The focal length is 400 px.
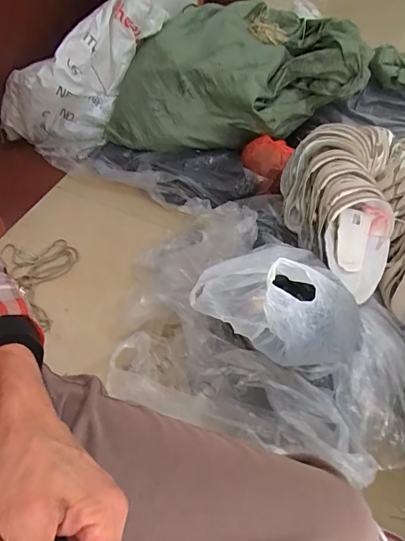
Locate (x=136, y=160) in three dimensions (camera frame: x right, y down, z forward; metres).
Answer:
(-0.203, -0.336, 1.216)

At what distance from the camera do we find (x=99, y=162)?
4.116ft

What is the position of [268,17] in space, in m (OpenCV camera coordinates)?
(0.231, -0.881, 1.395)

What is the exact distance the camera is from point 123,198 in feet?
4.058

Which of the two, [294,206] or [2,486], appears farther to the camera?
[294,206]

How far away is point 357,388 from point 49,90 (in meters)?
1.105

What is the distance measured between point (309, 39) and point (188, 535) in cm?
145.0

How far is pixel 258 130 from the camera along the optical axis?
3.901 feet

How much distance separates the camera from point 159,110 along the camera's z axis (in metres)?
1.223

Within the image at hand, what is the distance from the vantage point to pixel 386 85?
1289mm

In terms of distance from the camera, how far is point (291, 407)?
72.4 cm

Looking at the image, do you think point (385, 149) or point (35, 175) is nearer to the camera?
point (385, 149)

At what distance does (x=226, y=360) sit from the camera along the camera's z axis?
2.399ft

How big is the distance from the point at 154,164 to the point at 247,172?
0.278 meters

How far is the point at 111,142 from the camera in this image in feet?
4.076

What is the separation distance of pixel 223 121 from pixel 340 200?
1.691ft

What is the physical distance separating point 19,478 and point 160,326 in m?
0.654

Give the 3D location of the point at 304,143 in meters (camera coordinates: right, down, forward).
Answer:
(0.238, -0.298, 0.951)

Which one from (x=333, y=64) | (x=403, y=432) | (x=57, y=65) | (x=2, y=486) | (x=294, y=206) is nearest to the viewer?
(x=2, y=486)

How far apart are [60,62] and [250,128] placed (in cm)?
56.8

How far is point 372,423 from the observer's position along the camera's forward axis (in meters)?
0.749

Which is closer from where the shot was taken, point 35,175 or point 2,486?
point 2,486

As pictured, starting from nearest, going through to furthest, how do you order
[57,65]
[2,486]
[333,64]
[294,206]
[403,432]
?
[2,486] → [403,432] → [294,206] → [57,65] → [333,64]
